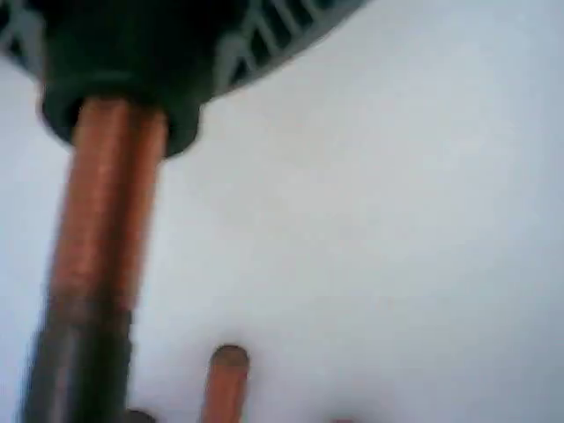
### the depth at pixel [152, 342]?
Around 17.4 cm.

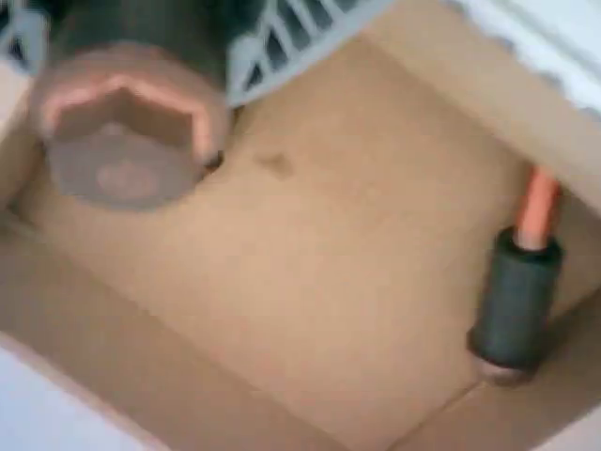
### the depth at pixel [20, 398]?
Around 20.8 cm.

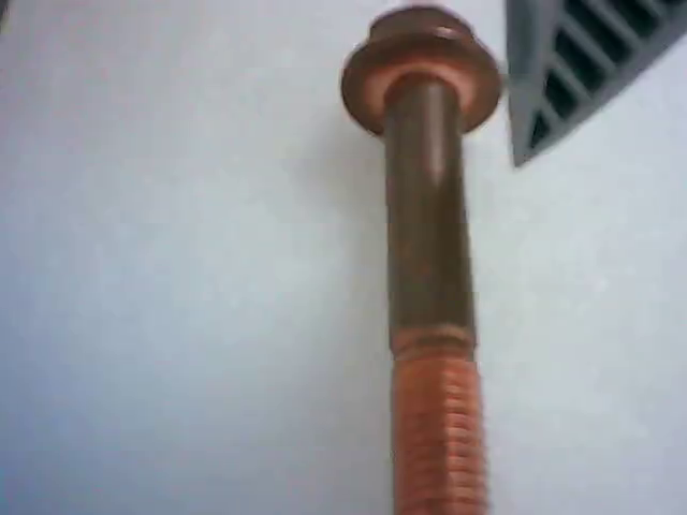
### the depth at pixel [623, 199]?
Around 11.9 cm.

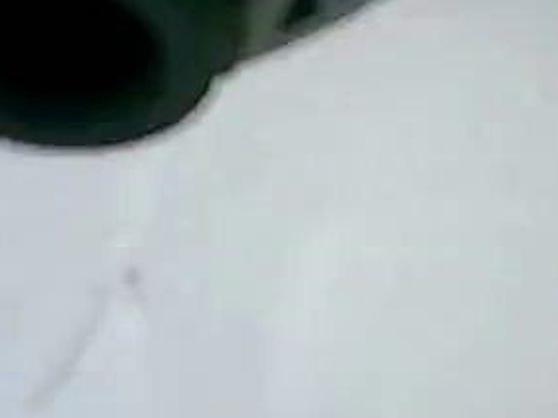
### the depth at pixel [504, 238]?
Around 21.6 cm.

